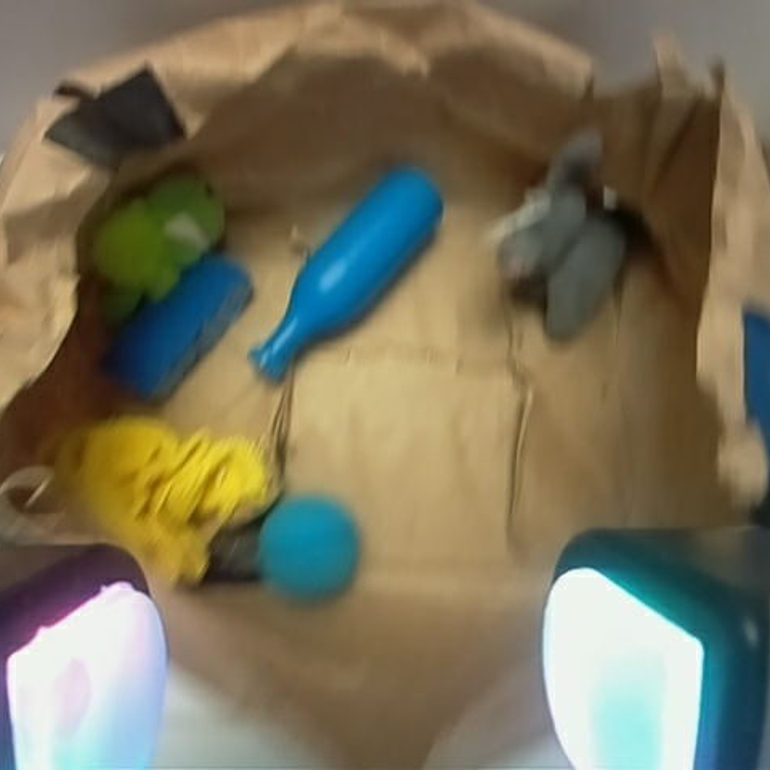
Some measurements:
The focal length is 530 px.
Tell me if the blue bottle located at (389, 228) is up or down from the teal ball located at (310, 533) in this photo.
Answer:
up
The gripper's maximum opening is 5.4 cm. Is the blue bottle located at (389, 228) too wide to go between the fingers? True or false?
Answer:
False.
Is the teal ball located at (310, 533) too wide to fit between the fingers when they open to 9 cm? True or false?
Answer:
False.
